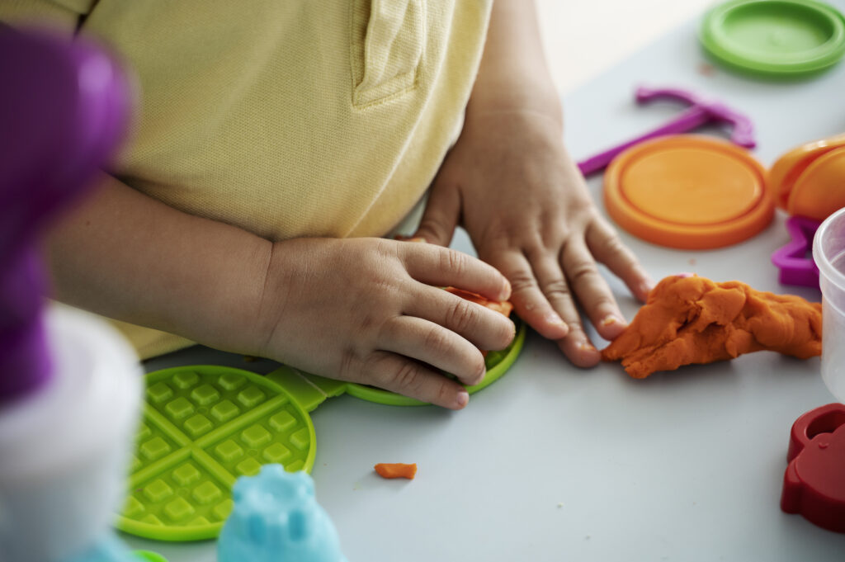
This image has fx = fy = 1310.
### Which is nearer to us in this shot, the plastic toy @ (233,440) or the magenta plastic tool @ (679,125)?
Going with the plastic toy.

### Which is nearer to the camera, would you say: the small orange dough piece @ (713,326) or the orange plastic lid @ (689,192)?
Looks like the small orange dough piece.

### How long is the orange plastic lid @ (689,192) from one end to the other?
About 7 centimetres, I think.

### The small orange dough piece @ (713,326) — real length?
Approximately 8 centimetres.

